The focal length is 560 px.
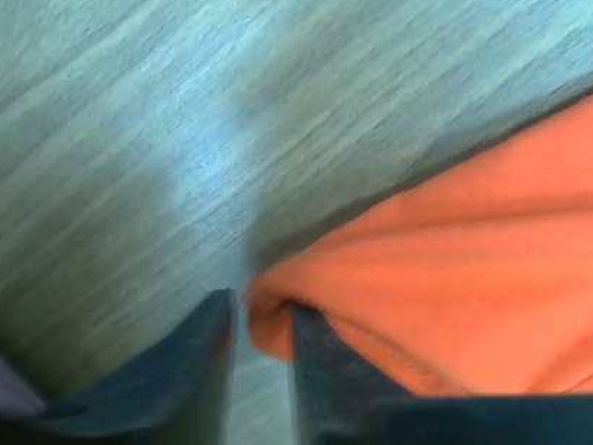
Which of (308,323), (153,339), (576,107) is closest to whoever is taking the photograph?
(308,323)

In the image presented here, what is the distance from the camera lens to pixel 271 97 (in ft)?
0.500

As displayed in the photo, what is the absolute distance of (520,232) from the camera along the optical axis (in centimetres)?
15.2

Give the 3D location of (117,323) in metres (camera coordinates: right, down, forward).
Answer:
(-0.057, 0.032, 0.178)

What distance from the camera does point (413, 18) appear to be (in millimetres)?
144

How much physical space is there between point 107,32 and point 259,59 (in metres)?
0.041

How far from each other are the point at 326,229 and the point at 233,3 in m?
0.066

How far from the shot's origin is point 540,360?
165mm

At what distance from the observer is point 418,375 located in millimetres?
171

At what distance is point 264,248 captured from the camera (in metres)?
0.167

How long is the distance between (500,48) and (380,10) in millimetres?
32

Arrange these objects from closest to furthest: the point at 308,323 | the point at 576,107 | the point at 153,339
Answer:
the point at 308,323
the point at 576,107
the point at 153,339

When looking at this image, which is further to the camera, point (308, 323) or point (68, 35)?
point (68, 35)

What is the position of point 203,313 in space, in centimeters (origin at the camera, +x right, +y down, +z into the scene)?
(-2.0, 2.0, 12.2)

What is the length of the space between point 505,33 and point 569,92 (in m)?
0.023

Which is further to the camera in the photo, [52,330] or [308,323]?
[52,330]

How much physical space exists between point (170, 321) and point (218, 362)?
2.97 inches

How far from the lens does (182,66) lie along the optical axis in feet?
0.496

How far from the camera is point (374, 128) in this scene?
0.154 metres

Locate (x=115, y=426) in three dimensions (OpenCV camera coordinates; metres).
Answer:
(-0.021, 0.024, 0.063)

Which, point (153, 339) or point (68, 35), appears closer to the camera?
point (68, 35)

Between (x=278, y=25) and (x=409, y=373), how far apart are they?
0.107 metres

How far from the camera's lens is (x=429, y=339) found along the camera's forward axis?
165 millimetres
